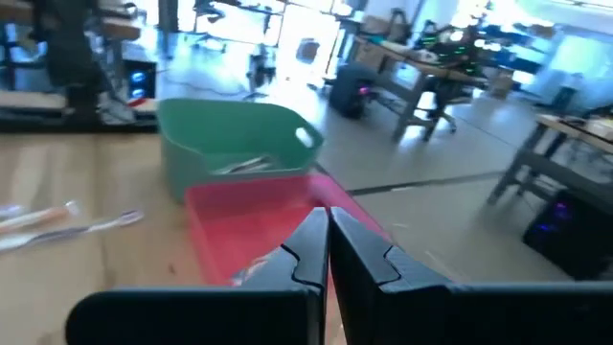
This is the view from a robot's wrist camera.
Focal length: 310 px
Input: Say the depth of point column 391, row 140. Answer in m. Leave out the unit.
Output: 3.421
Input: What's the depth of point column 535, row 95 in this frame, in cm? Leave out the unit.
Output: 510.4
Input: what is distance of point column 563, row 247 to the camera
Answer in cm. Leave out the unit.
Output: 210.8
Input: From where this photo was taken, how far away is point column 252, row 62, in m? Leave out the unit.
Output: 3.517
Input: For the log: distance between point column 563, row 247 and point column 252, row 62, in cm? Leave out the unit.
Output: 325.0
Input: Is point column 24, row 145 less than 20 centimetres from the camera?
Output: nope
